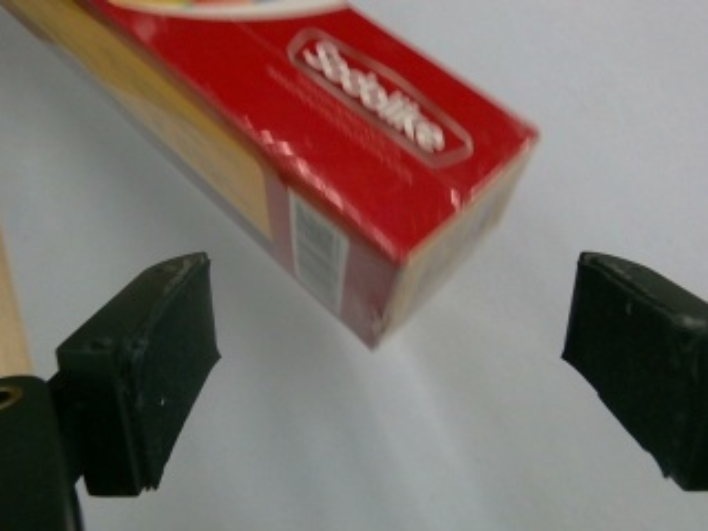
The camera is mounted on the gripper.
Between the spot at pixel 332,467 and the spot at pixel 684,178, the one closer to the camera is the spot at pixel 332,467.
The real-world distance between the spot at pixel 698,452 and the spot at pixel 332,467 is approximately 0.156 m.
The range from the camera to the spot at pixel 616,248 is 0.250 m.
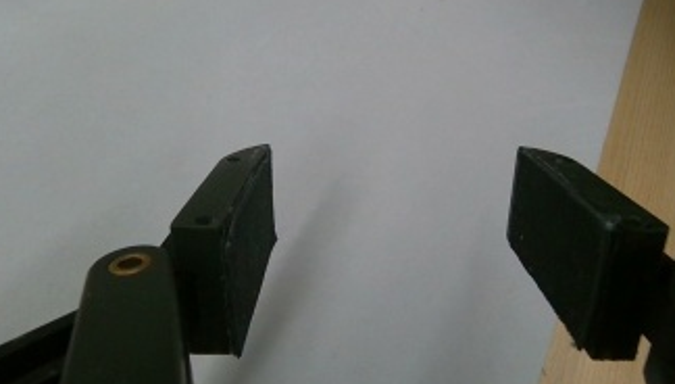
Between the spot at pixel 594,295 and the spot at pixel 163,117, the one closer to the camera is the spot at pixel 594,295.
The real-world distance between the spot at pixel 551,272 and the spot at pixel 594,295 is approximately 0.014 m.
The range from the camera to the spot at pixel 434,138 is 0.183 m.
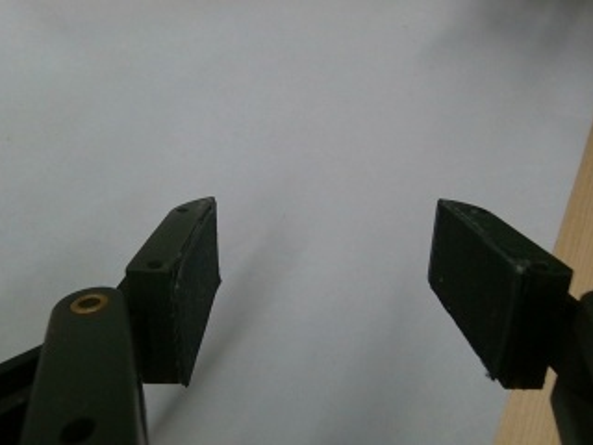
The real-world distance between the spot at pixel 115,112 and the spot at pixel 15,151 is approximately 0.040 m.
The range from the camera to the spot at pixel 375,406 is 0.148 m.
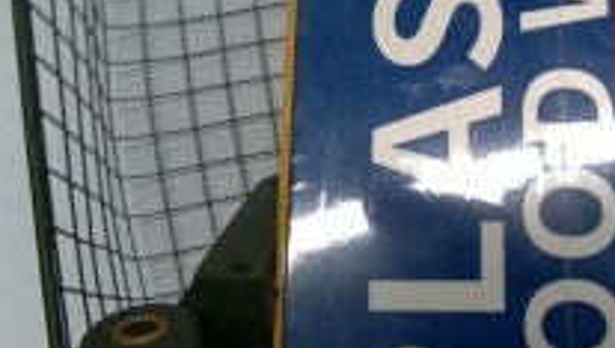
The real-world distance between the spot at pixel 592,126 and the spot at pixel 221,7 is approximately 0.194 m.
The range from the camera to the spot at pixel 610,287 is 0.069 m.
